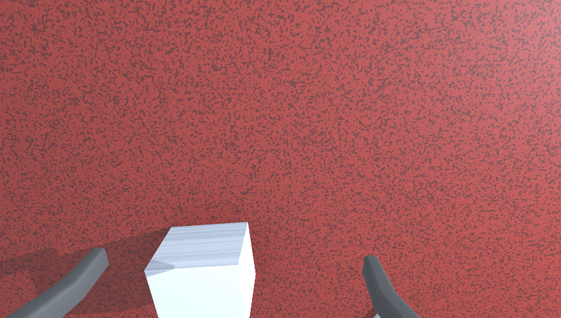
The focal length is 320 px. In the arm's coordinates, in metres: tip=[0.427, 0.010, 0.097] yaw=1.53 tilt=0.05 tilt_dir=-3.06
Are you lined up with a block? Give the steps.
Block: pixel (203, 272)
Spot straight below the gripper: (255, 177)
Error right in the picture ≈ -0.025 m
Error up in the picture ≈ -0.040 m
Picture right, in the arm's axes = (cos(yaw), sin(yaw)) = (cos(1.53), sin(1.53)) = (0.041, 0.999)
Picture up, in the arm's axes = (-sin(yaw), cos(yaw)) = (-0.999, 0.041)
Move = error right × picture right + error up × picture up = -0.025 × (0.041, 0.999) + (-0.040) × (-0.999, 0.041) = (0.039, -0.027) m
Goal = tip + move = (0.427, 0.010) + (0.039, -0.027) = (0.466, -0.017) m
Distance to move = √(0.039² + (-0.027)²) = 0.047 m
Lined up (within 0.02 m)? 0.047 ≥ 0.02, so no
